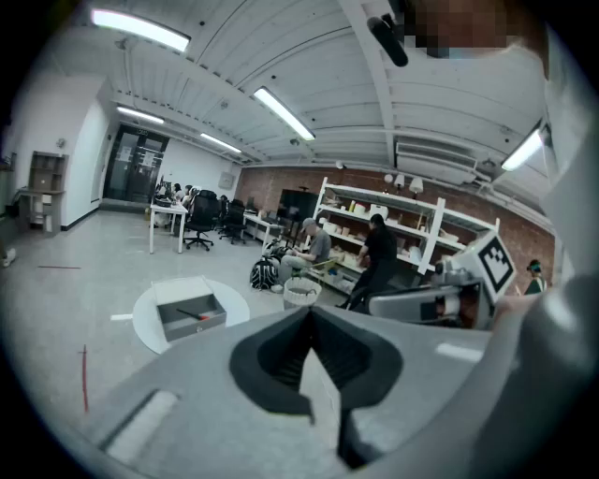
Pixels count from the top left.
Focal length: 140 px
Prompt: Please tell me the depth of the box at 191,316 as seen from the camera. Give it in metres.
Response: 0.44 m

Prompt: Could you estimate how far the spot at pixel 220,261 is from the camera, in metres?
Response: 2.34 m

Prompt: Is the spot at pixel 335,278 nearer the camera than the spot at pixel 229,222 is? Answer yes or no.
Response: yes

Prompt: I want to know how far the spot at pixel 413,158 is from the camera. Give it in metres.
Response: 1.77 m

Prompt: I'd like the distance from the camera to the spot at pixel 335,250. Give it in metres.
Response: 2.57 m

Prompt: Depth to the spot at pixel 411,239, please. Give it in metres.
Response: 2.29 m

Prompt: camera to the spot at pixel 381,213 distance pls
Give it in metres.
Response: 2.15 m

